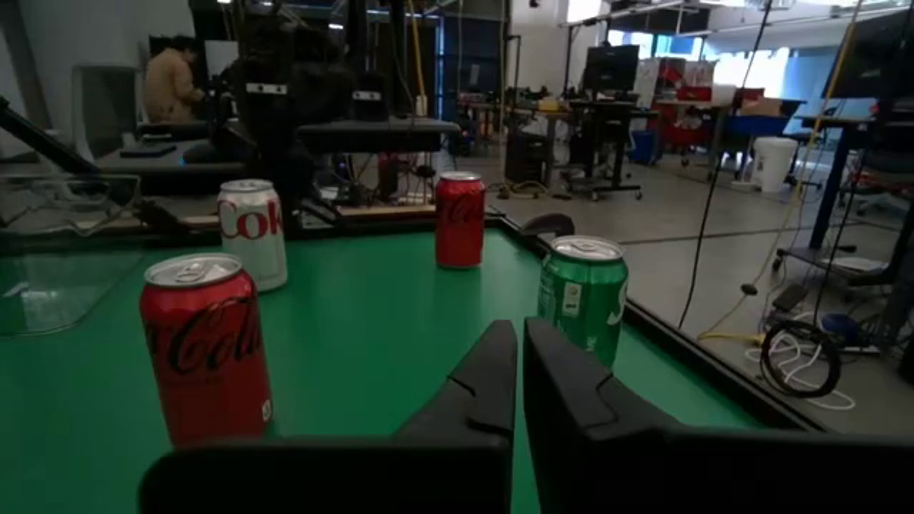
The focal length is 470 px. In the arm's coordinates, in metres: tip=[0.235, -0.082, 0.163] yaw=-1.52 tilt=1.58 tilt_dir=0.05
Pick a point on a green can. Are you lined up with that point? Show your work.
Green can: at (586, 270)
Where the gripper would land if it went straight down: below the image
Error right in the image ≈ 0.080 m
Error up in the image ≈ 0.212 m
Image right, in the arm's axes = (cos(yaw), sin(yaw)) = (cos(-1.52), sin(-1.52)) = (0.051, -0.999)
Image up, in the arm's axes = (-sin(yaw), cos(yaw)) = (0.999, 0.051)
Move = error right * image right + error up * image up = 0.080 * (0.051, -0.999) + 0.212 * (0.999, 0.051) = (0.216, -0.069) m
Target = tip + move = (0.235, -0.082) + (0.216, -0.069) = (0.451, -0.151) m
Distance to move = sqrt(0.216^2 + (-0.069)^2) = 0.227 m
Lined up (within 0.02 m)? 0.227 >= 0.02, so no
